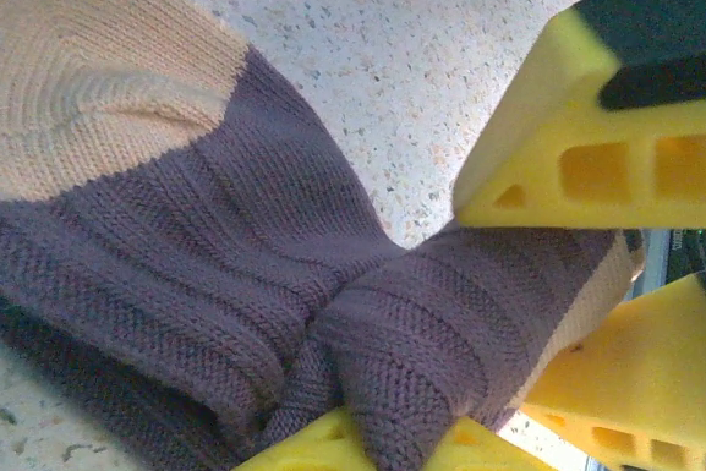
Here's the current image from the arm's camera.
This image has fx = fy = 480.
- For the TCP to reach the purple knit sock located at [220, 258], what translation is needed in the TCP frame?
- left 0.035 metres, up 0.032 metres, forward 0.017 metres
